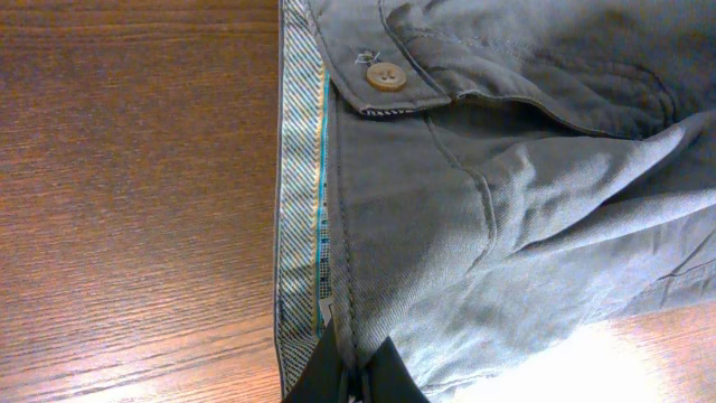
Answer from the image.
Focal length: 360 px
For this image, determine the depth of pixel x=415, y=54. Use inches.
Close to 7.3 inches.
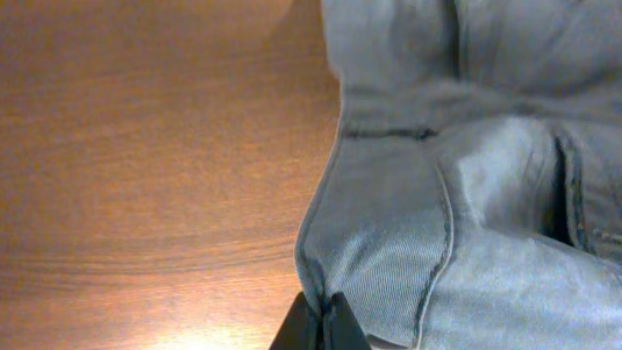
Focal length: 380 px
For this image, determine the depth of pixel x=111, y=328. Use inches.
Close to 14.5 inches.
